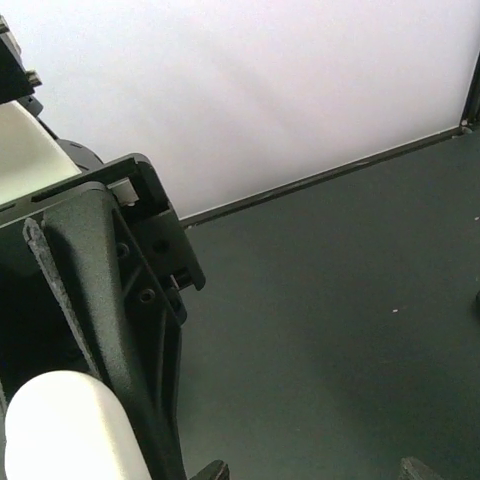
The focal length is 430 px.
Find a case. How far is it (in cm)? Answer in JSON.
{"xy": [70, 424], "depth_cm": 9.1}
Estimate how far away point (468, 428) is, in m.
0.48
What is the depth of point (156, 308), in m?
0.14
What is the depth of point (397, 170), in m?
0.77
